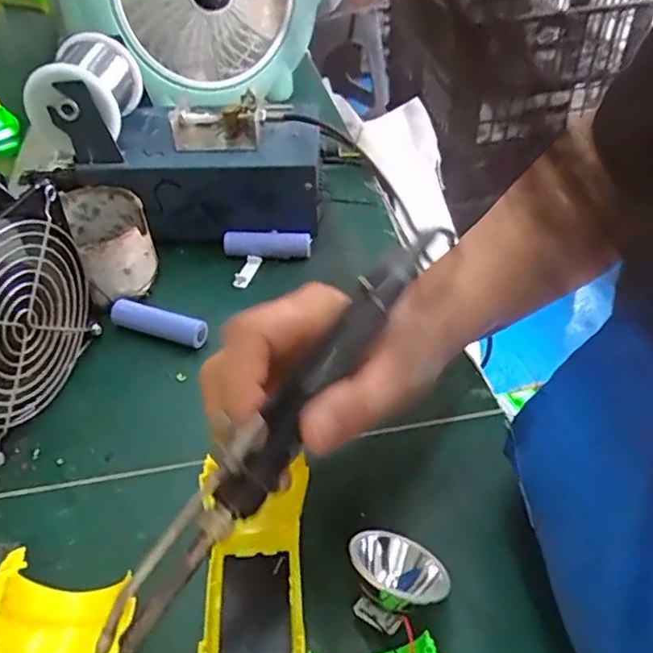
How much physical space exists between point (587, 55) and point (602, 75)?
54 millimetres

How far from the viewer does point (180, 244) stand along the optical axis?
0.473m

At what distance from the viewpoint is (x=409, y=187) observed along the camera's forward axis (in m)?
0.952

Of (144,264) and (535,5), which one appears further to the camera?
(535,5)

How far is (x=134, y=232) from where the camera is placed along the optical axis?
1.323ft

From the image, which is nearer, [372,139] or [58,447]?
[58,447]

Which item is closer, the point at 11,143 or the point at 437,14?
the point at 11,143

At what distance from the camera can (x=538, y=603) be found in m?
0.277

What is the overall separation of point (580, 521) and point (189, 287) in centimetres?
30.8

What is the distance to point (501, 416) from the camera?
1.163ft

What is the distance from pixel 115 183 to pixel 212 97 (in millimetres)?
235

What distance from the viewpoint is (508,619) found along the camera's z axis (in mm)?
271

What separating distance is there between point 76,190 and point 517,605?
38.3 cm

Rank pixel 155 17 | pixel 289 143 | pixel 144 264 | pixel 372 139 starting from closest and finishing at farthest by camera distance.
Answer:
pixel 144 264 → pixel 289 143 → pixel 155 17 → pixel 372 139

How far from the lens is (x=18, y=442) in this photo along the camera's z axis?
1.104 feet

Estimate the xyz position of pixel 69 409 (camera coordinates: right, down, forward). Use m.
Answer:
(-0.155, 0.050, 0.361)

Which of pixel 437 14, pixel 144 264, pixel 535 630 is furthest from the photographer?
pixel 437 14

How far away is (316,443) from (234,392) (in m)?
0.037

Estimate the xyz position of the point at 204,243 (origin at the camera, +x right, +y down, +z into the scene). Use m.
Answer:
(-0.097, -0.066, 0.476)

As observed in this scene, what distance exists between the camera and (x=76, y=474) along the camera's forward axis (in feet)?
1.071

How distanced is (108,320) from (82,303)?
34 mm

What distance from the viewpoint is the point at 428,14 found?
1.620 meters

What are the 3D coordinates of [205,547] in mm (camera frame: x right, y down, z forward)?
(-44, 79, 218)
